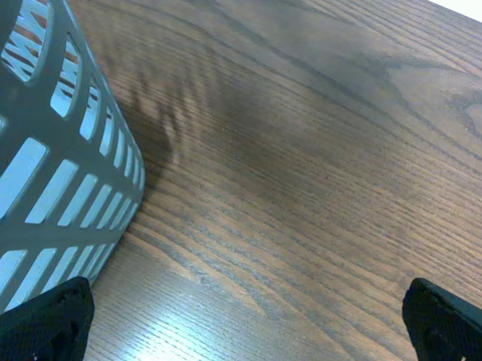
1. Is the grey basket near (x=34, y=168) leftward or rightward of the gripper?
left
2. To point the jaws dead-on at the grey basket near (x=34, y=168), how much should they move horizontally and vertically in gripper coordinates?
6.4 cm left; 3.2 cm up
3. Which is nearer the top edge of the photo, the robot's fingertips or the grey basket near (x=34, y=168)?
the grey basket near (x=34, y=168)
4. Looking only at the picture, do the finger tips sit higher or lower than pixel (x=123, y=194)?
lower
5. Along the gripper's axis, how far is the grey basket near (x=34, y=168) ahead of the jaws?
1.9 cm
